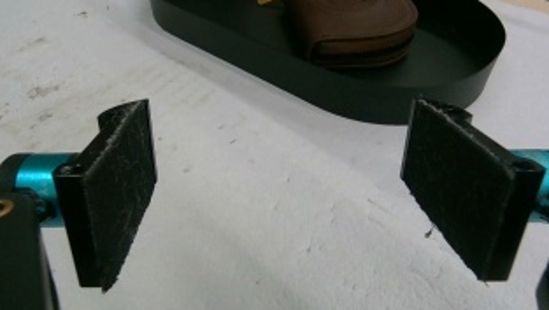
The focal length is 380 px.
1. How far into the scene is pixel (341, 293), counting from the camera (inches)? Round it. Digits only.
6
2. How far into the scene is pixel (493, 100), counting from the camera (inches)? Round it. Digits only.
10
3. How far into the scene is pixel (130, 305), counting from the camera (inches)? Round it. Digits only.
6
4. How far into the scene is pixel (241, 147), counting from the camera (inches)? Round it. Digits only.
9
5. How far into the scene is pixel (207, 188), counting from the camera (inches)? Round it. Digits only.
8
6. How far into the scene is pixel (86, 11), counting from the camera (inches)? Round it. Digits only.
13
